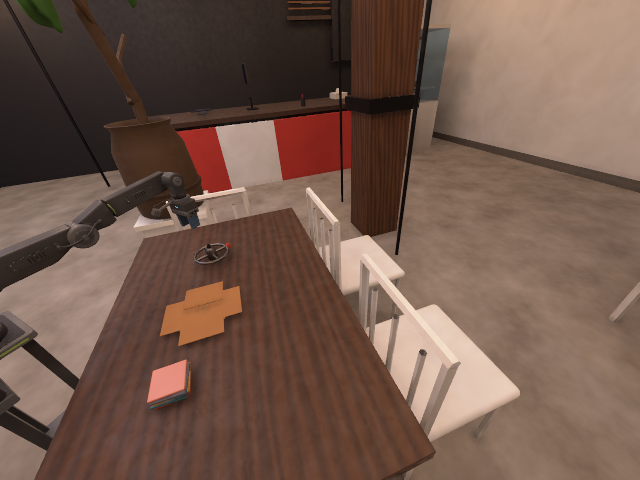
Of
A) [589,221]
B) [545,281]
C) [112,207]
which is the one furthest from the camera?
[589,221]

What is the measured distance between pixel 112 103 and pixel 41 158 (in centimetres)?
172.8

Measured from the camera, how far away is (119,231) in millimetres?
3036

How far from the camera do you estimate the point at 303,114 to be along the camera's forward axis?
12.440 ft

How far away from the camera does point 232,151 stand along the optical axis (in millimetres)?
3647

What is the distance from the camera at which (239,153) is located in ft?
12.11

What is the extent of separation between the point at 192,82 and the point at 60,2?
194.3cm

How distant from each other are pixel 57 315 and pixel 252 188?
2.59 metres

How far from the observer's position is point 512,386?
0.92 metres

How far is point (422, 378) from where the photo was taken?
0.96 metres

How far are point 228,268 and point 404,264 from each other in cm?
156.9

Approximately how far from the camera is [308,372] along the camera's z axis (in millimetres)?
715

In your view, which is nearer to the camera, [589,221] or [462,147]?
[589,221]

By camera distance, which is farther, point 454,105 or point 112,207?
point 454,105

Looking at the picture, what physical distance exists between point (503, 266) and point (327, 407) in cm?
210.5

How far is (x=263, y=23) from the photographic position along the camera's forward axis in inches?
190.75

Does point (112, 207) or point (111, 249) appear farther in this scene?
point (111, 249)

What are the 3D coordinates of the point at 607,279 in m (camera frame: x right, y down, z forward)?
(2.170, 0.298, 1.902)

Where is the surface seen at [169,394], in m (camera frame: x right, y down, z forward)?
(-0.389, 0.399, 0.652)

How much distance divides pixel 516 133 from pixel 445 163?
118.7cm

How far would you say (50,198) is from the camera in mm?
4132

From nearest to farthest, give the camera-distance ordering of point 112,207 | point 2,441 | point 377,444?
point 377,444, point 112,207, point 2,441

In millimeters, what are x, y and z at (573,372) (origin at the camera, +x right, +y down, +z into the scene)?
(1376, 719, 1368)
